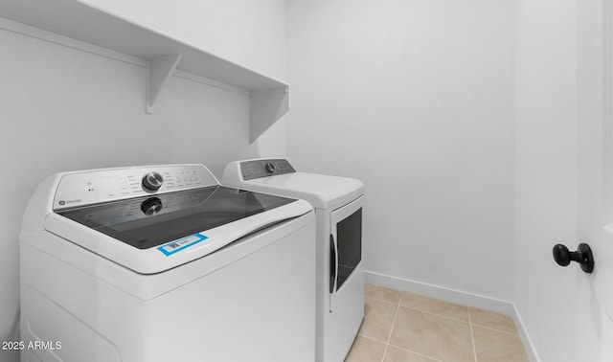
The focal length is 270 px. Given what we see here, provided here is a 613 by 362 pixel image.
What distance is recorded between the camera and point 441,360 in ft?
4.88

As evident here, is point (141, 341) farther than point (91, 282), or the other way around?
point (91, 282)

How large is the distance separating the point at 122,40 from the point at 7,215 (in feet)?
2.58

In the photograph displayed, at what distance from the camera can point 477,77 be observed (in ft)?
6.22

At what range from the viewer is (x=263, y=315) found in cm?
82

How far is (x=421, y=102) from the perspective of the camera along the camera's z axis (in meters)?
2.07

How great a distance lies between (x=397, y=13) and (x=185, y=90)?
1.72 metres

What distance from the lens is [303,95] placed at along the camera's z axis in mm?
2549

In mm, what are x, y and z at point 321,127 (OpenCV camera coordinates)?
(136, -488, 2461)

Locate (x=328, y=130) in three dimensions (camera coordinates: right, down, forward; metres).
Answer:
(0.20, -0.46, 2.43)

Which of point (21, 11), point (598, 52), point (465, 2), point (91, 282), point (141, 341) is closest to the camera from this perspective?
point (141, 341)

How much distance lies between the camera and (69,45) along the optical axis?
1.08 metres

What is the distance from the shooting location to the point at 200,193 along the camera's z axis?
124 centimetres

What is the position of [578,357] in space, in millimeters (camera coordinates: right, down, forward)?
(960, 622, 943)

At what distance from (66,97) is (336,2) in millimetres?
2143

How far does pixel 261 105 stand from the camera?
2.00 metres

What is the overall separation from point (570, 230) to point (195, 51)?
174 cm

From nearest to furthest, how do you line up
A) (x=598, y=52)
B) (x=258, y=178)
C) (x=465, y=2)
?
(x=598, y=52), (x=258, y=178), (x=465, y=2)

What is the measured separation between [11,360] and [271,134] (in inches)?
76.6

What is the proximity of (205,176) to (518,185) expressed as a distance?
1.96 m

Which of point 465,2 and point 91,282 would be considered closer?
point 91,282

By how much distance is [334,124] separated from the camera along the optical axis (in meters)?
2.40

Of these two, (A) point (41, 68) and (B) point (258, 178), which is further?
(B) point (258, 178)
